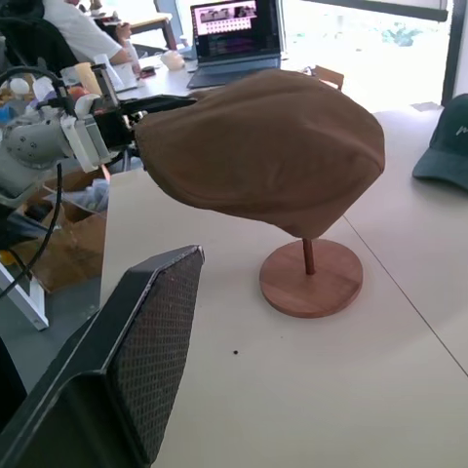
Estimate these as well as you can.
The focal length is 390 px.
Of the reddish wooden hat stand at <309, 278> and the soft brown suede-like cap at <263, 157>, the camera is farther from the reddish wooden hat stand.
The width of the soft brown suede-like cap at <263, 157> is 15 cm.
